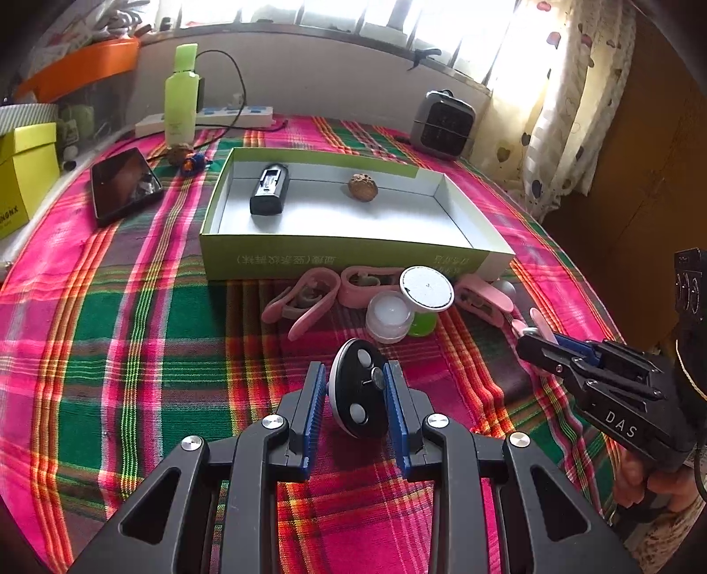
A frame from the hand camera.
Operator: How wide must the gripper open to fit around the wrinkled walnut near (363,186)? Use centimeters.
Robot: 3.0
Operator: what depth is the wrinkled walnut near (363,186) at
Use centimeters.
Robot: 24.4
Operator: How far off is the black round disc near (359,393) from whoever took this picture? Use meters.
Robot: 0.106
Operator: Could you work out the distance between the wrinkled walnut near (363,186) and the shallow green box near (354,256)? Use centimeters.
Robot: 11.4
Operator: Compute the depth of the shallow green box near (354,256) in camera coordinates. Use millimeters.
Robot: 165
